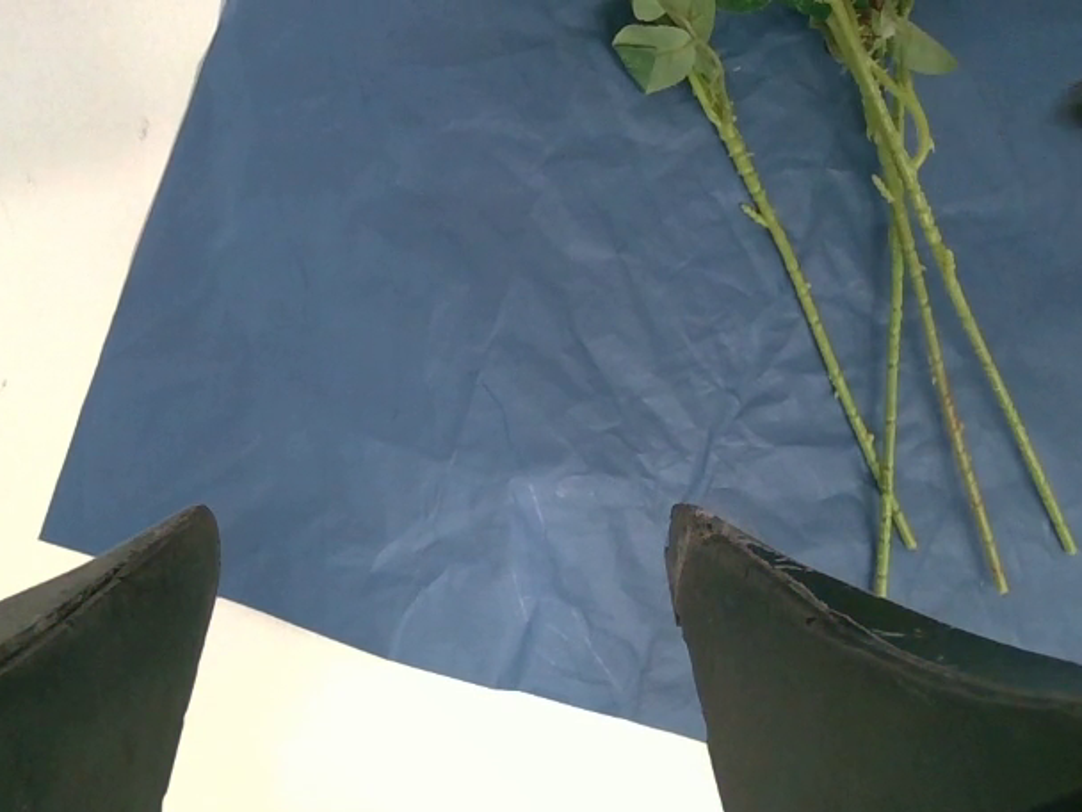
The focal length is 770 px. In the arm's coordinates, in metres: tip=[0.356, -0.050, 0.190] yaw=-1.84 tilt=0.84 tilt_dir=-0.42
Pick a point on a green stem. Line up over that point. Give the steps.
Green stem: pixel (709, 89)
Spot straight below the gripper: (374, 449)
Offset right in the picture ~ 0.147 m
Offset up in the picture ~ 0.158 m
Picture right, in the arm's axes = (cos(yaw), sin(yaw)) = (cos(-1.84), sin(-1.84)) = (-0.266, -0.964)
Picture up, in the arm's axes = (-sin(yaw), cos(yaw)) = (0.964, -0.266)
Move = offset right * picture right + offset up * picture up = 0.147 * (-0.266, -0.964) + 0.158 * (0.964, -0.266) = (0.113, -0.184) m
Goal = tip + move = (0.356, -0.050) + (0.113, -0.184) = (0.469, -0.234) m
Length of the move = sqrt(0.113**2 + (-0.184)**2) = 0.216 m
Lined up before moving (within 0.02 m)? 0.216 >= 0.02, so no
